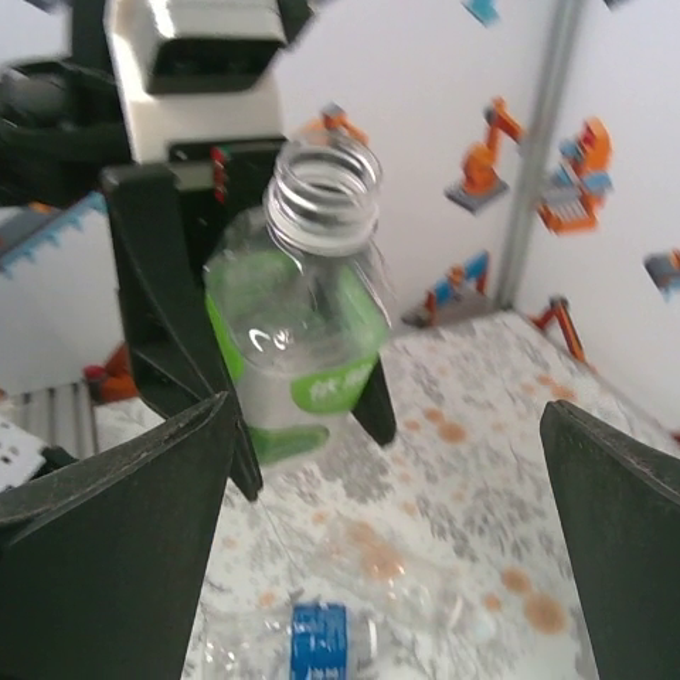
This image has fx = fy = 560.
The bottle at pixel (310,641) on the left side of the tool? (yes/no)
yes

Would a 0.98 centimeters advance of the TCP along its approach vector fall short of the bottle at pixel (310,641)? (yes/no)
yes

